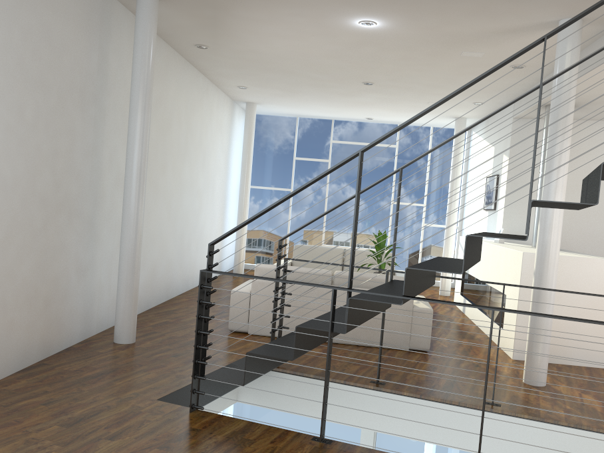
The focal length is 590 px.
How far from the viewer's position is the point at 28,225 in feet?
10.9

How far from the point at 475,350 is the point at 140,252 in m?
2.74

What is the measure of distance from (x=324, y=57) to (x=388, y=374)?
291 cm

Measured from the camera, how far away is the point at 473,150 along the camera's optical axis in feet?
27.8

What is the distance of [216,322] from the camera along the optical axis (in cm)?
508

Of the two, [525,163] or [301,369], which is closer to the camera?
[301,369]

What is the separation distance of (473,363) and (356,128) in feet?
17.5

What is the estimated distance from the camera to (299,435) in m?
2.72

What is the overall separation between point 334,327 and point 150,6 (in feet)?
8.59

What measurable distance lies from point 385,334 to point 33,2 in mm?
3228

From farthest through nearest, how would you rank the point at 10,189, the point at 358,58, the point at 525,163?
1. the point at 525,163
2. the point at 358,58
3. the point at 10,189

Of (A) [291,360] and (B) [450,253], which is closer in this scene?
(A) [291,360]

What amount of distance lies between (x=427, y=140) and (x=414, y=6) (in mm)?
5248

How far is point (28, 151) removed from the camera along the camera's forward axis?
3.28m

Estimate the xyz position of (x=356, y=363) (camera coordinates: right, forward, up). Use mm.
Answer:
(377, 4076, -952)

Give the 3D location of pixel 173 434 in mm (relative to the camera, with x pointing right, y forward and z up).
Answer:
(-571, 2634, -927)

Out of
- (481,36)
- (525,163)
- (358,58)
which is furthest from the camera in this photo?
(525,163)

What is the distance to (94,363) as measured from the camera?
3.60 metres

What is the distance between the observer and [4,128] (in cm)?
304

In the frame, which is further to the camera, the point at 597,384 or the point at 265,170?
the point at 265,170

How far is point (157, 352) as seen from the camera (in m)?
3.96

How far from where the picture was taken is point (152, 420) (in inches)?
109

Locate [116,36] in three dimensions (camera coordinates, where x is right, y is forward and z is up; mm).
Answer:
(-1327, 4272, 1363)
